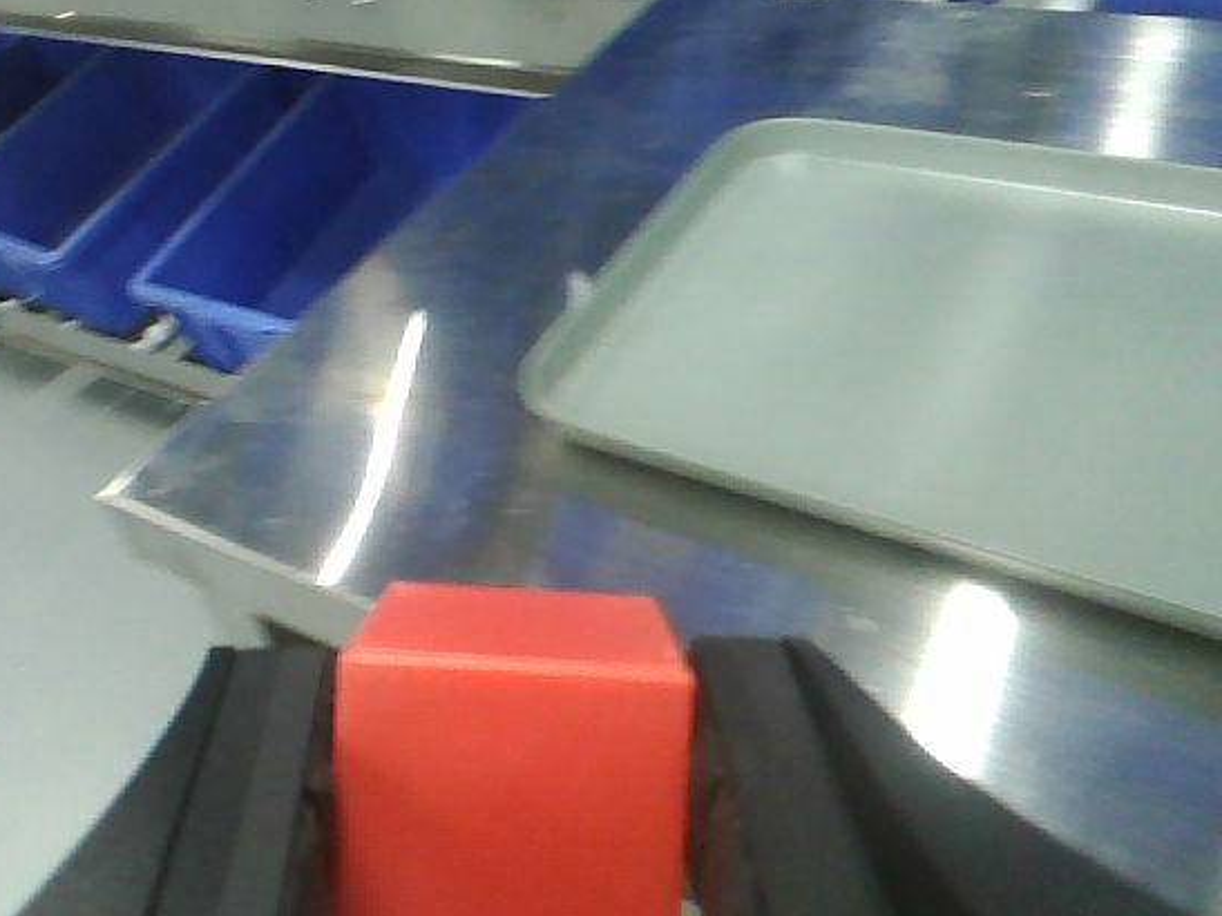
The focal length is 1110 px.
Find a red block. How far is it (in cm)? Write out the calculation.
Pixel: (514, 722)
Edges: (338, 787), (684, 798)
Size in pixels = √((684 - 338)² + (798 - 787)²) = 346 px
True size ≈ 3.1 cm
Distance from the camera = focal length · true size / size in pixels = 1110 · 3.1 / 346 = 9.9 cm
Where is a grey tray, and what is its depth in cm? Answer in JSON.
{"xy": [937, 342], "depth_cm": 43.3}
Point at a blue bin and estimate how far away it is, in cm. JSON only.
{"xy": [365, 148], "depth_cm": 149.9}
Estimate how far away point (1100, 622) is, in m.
0.334
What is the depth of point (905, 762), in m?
0.090
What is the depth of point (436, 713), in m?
0.098
